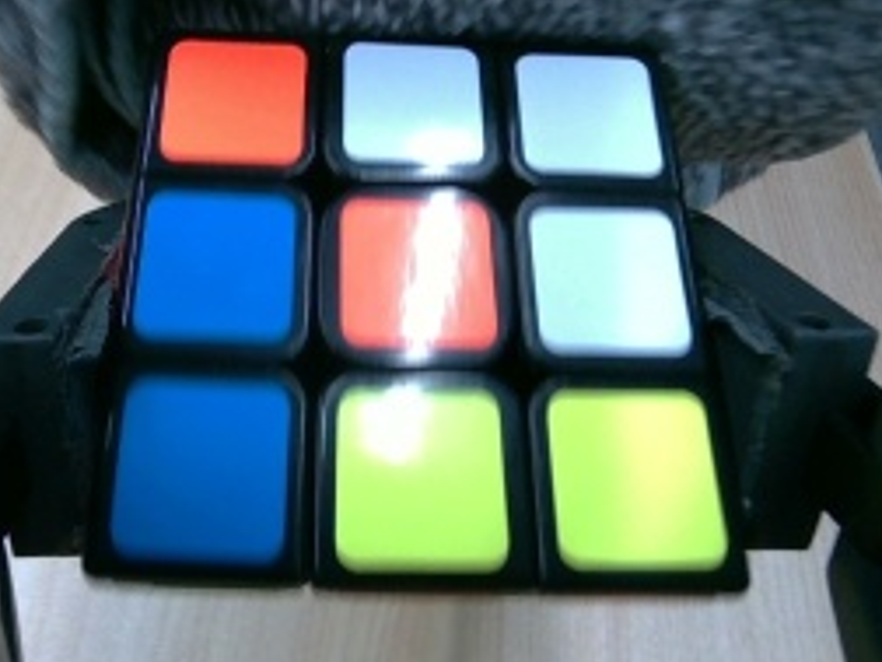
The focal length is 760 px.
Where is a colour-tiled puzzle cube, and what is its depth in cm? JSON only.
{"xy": [411, 309], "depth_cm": 7.7}
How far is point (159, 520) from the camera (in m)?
0.070
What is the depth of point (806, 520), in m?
0.082
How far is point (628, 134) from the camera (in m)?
0.084
